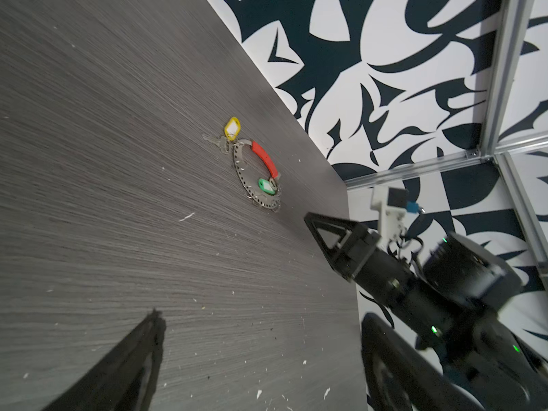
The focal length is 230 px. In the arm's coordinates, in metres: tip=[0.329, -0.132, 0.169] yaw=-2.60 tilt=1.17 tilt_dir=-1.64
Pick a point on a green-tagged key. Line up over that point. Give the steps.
Green-tagged key: pixel (266, 186)
Going straight down, the gripper lands at: (96, 315)
Error right in the picture ≈ 0.224 m
Error up in the picture ≈ 0.184 m
Picture right, in the arm's axes = (cos(yaw), sin(yaw)) = (cos(-2.60), sin(-2.60)) = (-0.857, -0.516)
Picture up, in the arm's axes = (-sin(yaw), cos(yaw)) = (0.516, -0.857)
Move = error right × picture right + error up × picture up = 0.224 × (-0.857, -0.516) + 0.184 × (0.516, -0.857) = (-0.097, -0.273) m
Goal = tip + move = (0.329, -0.132) + (-0.097, -0.273) = (0.232, -0.405) m
Distance to move = √((-0.097)² + (-0.273)²) = 0.290 m
Already lined up (within 0.02 m)? 0.290 ≥ 0.02, so no
